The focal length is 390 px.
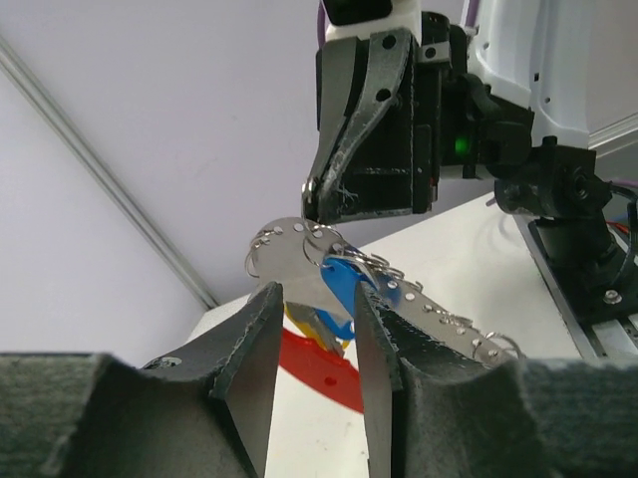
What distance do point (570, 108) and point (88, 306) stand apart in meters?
0.812

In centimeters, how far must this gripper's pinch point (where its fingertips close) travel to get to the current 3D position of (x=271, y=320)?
3.9

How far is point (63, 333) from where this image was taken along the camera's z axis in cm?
68.2

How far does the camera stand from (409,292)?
0.163 metres

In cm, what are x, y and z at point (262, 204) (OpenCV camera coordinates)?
(-12.1, -8.2, 83.4)

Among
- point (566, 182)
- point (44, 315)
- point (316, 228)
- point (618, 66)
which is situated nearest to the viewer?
point (316, 228)

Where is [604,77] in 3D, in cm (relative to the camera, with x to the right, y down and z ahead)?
(44.2, -25.7, 59.9)

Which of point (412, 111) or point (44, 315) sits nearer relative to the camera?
point (412, 111)

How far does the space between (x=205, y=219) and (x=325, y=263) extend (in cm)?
77.3

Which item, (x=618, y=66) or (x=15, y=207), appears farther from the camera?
(x=15, y=207)

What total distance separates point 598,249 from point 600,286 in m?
0.042

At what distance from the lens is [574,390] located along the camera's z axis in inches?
1.26

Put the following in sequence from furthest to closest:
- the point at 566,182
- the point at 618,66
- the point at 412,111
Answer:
the point at 618,66
the point at 566,182
the point at 412,111

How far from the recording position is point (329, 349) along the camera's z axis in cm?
19.7

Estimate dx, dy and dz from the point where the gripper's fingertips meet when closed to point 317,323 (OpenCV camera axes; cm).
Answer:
(-0.1, 2.0, 3.4)

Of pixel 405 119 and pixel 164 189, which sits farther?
pixel 164 189

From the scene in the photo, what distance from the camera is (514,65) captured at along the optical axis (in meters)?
0.326

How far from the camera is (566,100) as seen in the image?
35.6cm

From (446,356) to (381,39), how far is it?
18.5cm

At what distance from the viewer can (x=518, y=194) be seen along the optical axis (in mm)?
388

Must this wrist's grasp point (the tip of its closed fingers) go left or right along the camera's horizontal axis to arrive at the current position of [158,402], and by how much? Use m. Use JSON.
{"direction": "left", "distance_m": 0.019}

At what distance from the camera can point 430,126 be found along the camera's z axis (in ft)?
0.737

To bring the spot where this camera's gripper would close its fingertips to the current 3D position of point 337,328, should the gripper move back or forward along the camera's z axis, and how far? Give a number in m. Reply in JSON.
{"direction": "forward", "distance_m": 0.033}

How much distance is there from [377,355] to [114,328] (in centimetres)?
81.1

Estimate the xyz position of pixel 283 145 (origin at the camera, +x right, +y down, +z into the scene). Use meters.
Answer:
(-0.069, -0.188, 0.755)

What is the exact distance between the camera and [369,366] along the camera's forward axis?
0.100m

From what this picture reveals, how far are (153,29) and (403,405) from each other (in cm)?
81.4
